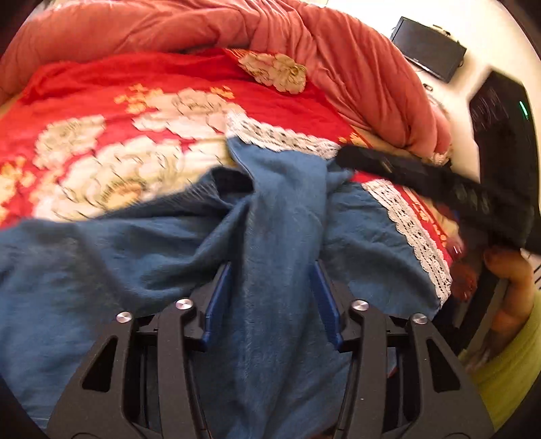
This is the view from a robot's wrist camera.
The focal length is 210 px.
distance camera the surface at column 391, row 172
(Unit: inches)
The depth of the surface at column 391, row 172 is 4.1 in.
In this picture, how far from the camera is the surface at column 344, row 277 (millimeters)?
The surface at column 344, row 277 has a depth from the camera of 145 mm.
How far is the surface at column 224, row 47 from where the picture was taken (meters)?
The estimated depth of the surface at column 224, row 47 from the camera is 0.377 m.
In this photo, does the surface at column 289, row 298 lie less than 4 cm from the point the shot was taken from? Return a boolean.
False
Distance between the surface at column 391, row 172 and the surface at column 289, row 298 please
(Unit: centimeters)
In the real scene, the surface at column 391, row 172 and the surface at column 289, row 298 are separated by 9.2 cm, point to point.
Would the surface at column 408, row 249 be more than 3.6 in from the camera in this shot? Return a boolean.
True
